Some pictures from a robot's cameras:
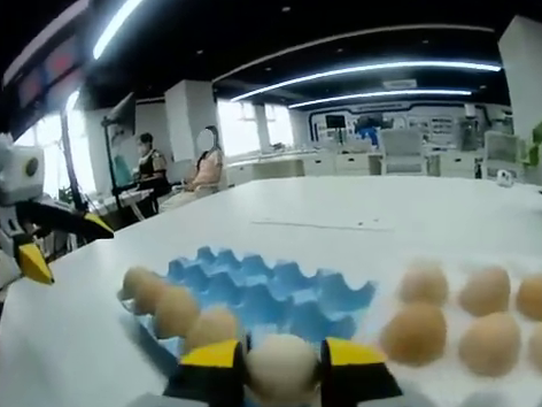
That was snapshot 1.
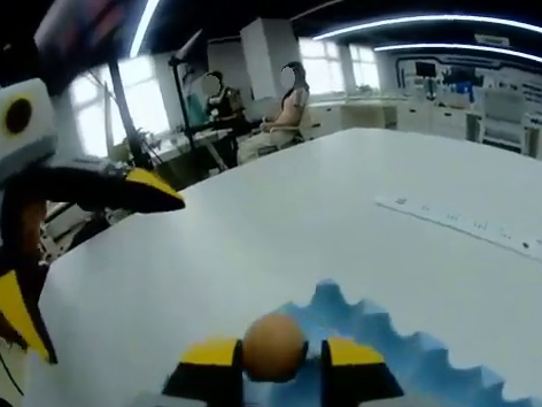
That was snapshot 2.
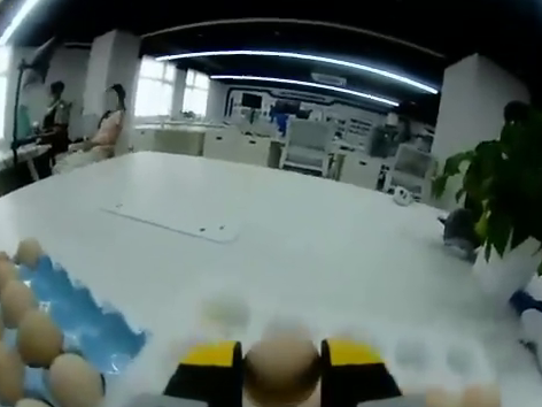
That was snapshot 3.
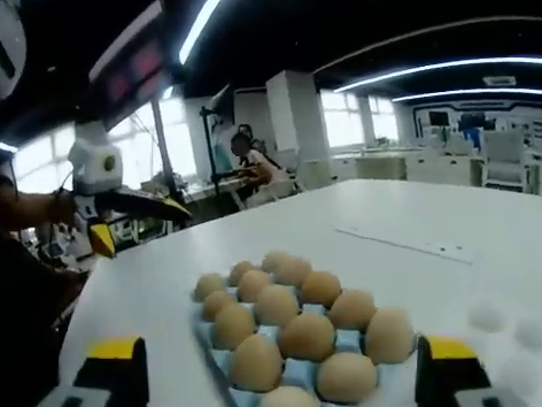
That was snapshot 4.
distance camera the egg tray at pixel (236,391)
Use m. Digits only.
0.12
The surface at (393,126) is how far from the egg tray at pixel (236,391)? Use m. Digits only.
7.08
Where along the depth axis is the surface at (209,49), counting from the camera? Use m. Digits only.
3.02
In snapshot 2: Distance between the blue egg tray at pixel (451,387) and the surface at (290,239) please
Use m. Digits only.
0.23
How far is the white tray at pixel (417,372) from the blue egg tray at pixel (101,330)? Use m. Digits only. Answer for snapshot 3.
0.26
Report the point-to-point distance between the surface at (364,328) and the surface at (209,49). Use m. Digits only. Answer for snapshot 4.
3.89
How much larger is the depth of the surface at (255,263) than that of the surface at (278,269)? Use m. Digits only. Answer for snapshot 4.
0.13
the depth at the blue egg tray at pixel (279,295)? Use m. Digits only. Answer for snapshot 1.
0.18
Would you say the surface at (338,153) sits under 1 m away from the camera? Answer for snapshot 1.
no
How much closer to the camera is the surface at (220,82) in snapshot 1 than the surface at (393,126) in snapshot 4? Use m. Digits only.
1.25
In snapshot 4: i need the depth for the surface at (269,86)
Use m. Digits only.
4.45
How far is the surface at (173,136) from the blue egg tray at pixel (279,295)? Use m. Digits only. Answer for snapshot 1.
4.55
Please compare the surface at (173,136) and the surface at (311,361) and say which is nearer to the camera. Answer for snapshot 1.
surface at (311,361)
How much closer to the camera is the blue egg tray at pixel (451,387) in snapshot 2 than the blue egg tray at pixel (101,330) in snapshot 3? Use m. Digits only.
0.06
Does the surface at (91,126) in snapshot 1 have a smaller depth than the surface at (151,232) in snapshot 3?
no
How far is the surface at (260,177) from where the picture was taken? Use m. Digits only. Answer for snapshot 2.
0.54
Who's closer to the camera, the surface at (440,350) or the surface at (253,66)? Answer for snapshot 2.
surface at (440,350)
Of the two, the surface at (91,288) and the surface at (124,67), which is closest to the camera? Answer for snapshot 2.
surface at (91,288)
